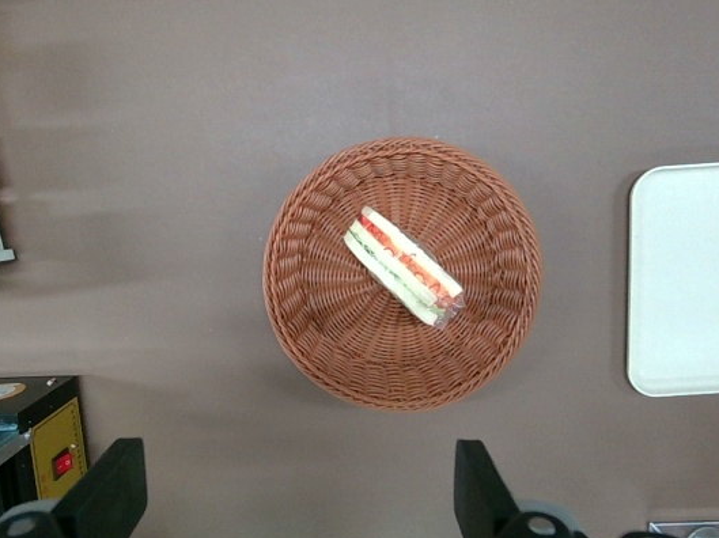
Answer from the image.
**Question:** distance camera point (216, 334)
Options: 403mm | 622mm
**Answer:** 622mm

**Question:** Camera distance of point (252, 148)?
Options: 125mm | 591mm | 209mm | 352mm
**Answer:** 591mm

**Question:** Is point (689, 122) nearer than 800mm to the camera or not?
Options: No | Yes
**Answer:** Yes

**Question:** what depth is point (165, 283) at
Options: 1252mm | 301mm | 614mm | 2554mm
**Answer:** 614mm

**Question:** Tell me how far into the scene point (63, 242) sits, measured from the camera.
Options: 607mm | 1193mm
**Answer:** 607mm

